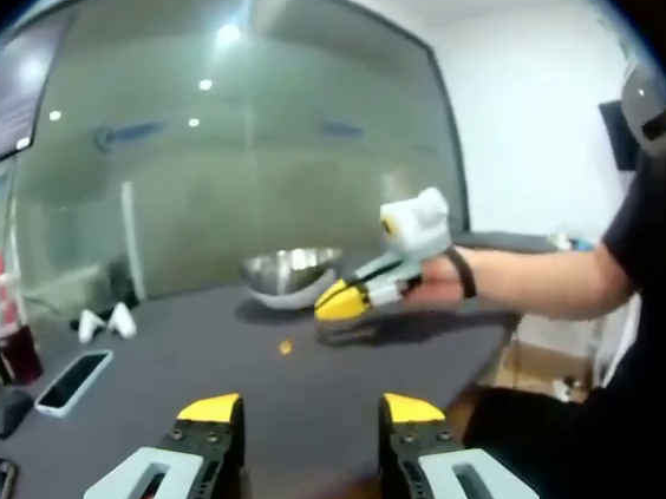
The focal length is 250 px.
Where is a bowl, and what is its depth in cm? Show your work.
Position in the image: (287, 280)
Endpoints: (246, 284), (337, 274)
Size in pixels = √((337 - 246)² + (284 - 274)²) = 92 px
Real size ≈ 15.3 cm
Distance from the camera = focal length · real size / size in pixels = 250 · 15.3 / 92 = 41.6 cm
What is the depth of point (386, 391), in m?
0.210
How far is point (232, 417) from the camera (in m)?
0.086
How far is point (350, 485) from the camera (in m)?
0.119
